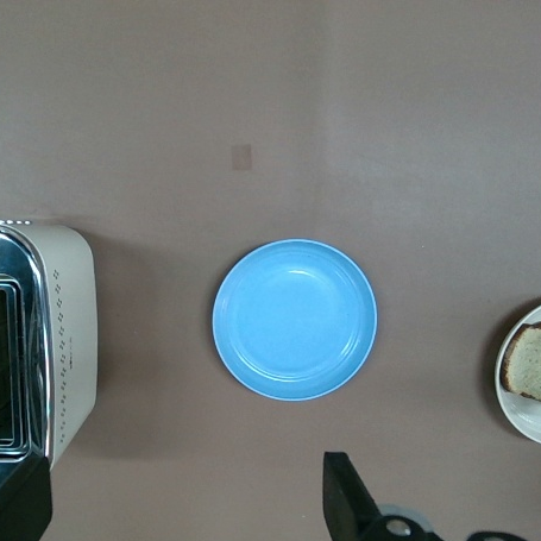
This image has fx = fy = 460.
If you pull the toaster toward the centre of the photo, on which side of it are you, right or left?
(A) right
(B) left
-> (A) right
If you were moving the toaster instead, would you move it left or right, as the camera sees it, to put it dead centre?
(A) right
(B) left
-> (A) right
